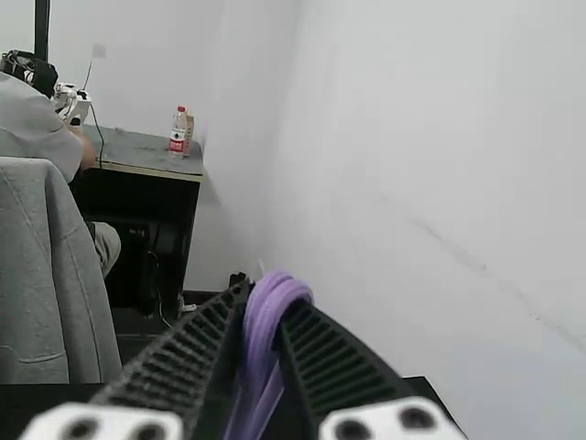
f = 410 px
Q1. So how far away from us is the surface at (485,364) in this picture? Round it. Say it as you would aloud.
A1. fifty-eight centimetres

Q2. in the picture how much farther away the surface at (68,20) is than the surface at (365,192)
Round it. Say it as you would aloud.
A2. eighty-two centimetres

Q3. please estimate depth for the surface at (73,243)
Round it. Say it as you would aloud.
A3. seventy-three centimetres

